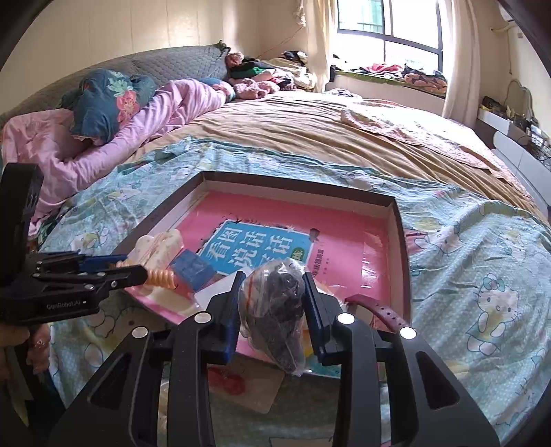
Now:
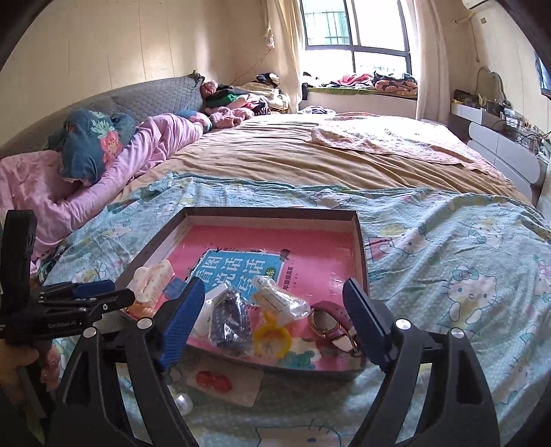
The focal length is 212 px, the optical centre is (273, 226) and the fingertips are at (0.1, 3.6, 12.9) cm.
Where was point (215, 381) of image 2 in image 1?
[226, 380]
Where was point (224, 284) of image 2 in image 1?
[243, 262]
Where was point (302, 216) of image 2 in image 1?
[334, 194]
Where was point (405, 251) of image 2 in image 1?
[441, 249]
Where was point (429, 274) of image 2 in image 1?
[462, 277]
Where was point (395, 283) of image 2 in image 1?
[430, 283]
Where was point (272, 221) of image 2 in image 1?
[300, 195]
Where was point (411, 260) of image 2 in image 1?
[445, 260]
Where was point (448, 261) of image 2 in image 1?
[479, 266]
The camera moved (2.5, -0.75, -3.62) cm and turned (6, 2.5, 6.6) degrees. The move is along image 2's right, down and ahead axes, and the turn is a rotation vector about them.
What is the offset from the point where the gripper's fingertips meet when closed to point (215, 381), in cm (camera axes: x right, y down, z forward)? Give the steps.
In image 1: (226, 380)
Lens distortion: too large to triangulate
Depth ~ 14.3 cm
Right of the camera ~ -5.1 cm
Down from the camera ~ 13.5 cm
From the fingertips = (right, down, depth) - fingertips = (-5.1, 13.5, 14.3) - (0.1, 3.6, 12.9) = (-5.2, 9.9, 1.4) cm
Between the fingers? no
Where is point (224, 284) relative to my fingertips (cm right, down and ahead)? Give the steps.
In image 1: (243, 262)
Lens distortion: too large to triangulate
Depth ~ 24.0 cm
Right of the camera ~ -5.9 cm
Down from the camera ~ 7.0 cm
From the fingertips = (right, down, depth) - fingertips = (-5.9, 7.0, 24.0) - (0.1, 3.6, 12.9) = (-6.0, 3.4, 11.1) cm
Between the fingers? no
